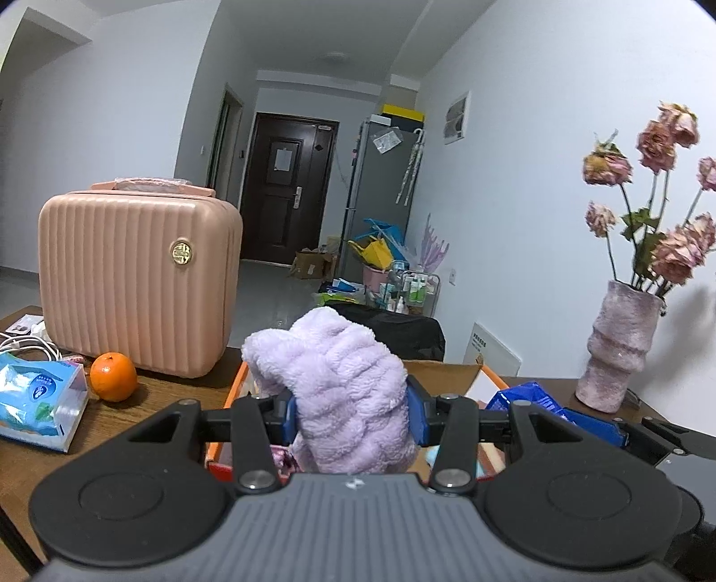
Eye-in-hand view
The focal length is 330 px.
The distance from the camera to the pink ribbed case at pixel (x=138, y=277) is 13.3 inches.
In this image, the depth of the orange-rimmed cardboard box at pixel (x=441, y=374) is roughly 17.7 inches.
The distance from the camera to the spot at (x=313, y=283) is 156.3 inches.
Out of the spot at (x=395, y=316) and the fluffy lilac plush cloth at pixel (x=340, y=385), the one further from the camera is the spot at (x=395, y=316).
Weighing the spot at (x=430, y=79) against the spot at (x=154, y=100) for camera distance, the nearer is the spot at (x=154, y=100).
